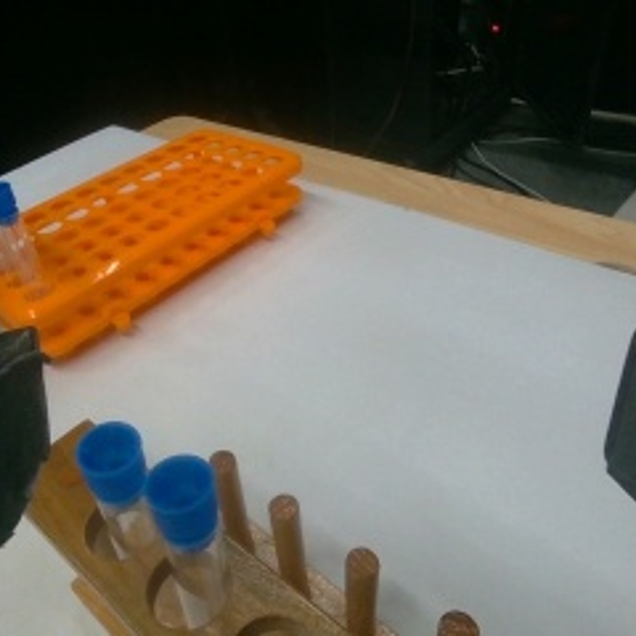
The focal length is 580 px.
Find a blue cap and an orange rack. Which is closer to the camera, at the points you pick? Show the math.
Blue cap: at (178, 480), depth: about 13.3 cm
Orange rack: at (133, 231), depth: about 38.2 cm
Depths: 13.3 < 38.2
Closer to the camera: blue cap
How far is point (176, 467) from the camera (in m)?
0.14
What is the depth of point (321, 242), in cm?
43.0
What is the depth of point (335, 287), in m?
0.39
